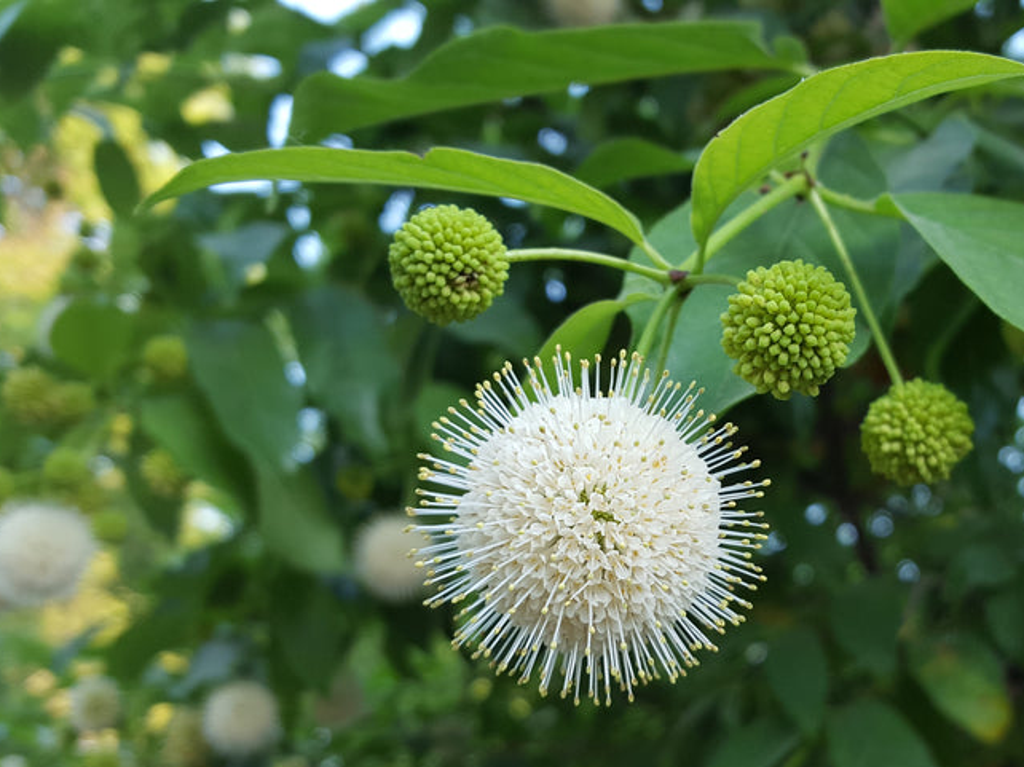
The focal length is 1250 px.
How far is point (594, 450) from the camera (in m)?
0.128
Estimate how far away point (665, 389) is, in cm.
13.2
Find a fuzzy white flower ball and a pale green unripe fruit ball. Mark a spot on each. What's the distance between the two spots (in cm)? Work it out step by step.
Fuzzy white flower ball: pixel (590, 525), depth ≈ 12.7 cm
Pale green unripe fruit ball: pixel (788, 327), depth ≈ 11.9 cm
Difference across the image ≈ 2.8 cm
Depth difference = 12.7 − 11.9 = 0.8 cm
Total distance = √(difference across the image² + depth difference²) = √(2.8² + 0.8²) = 2.9 cm
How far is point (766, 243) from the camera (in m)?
0.139
